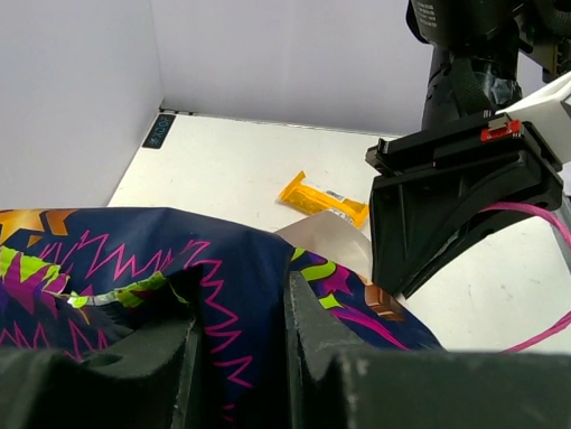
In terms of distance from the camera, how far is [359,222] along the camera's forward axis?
2.160 ft

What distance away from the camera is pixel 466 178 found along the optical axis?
0.843 ft

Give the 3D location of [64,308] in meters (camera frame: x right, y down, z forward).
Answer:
(-0.049, 0.021, 0.095)

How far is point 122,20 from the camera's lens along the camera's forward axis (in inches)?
26.27

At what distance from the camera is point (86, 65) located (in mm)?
579

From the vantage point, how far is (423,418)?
0.031 m

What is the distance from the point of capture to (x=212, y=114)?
91.5cm

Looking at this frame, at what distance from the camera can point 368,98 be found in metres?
0.861

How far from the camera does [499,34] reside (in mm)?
288

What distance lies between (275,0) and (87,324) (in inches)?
30.00

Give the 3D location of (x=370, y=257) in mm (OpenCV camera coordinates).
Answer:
(56, 28, 294)

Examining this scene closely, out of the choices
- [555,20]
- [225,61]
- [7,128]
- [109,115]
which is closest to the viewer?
[555,20]

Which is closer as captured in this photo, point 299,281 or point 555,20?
point 299,281

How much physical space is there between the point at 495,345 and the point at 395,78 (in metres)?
0.506

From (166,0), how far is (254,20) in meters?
0.156

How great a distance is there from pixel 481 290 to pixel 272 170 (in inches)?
14.74

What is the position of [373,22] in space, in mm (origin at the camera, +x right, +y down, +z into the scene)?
(150, -327, 764)

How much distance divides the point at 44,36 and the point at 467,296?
613mm

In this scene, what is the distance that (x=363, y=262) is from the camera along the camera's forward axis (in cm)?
29.2

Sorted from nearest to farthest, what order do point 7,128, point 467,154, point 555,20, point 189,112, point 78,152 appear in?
1. point 467,154
2. point 555,20
3. point 7,128
4. point 78,152
5. point 189,112

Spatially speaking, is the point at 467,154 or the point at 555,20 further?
the point at 555,20

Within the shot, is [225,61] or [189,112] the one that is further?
[189,112]

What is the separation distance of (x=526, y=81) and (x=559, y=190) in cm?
68.0
